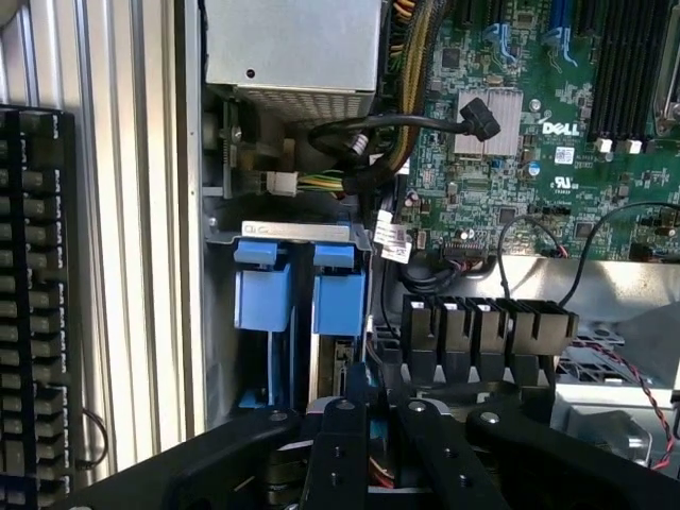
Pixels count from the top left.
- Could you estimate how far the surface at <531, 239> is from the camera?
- 31.3 cm
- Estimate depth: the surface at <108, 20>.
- 30.6 cm
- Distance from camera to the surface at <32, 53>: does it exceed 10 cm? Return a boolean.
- True
